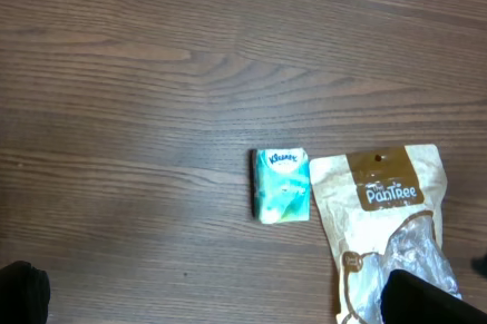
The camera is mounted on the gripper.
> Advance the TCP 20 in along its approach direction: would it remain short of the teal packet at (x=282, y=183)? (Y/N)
N
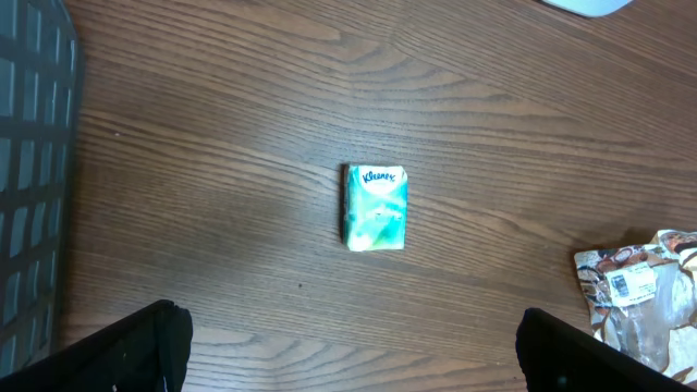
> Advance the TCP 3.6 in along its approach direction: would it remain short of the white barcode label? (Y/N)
Y
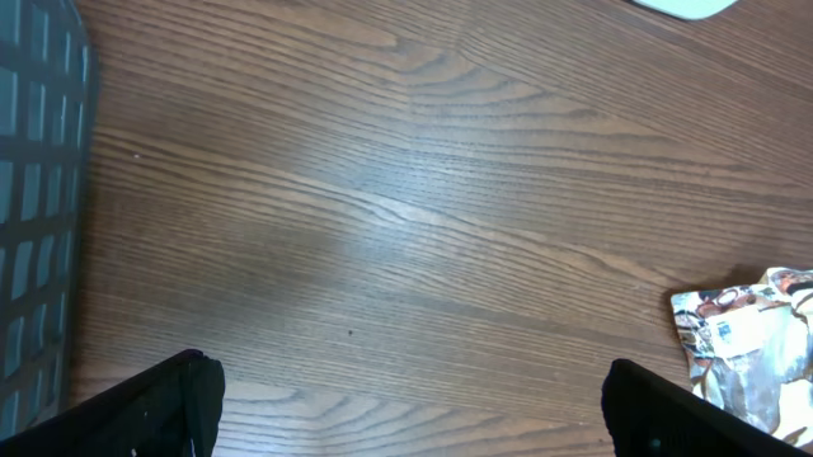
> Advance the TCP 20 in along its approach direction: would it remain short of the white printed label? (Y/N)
N
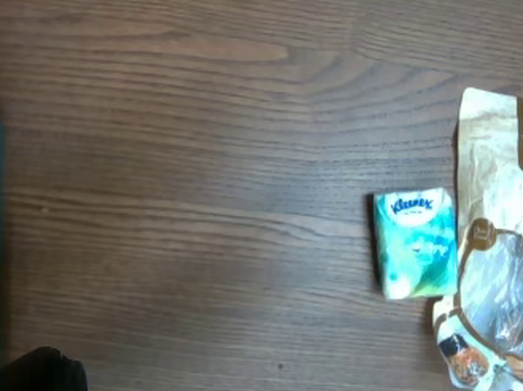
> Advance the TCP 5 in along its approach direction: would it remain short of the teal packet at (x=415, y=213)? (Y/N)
Y
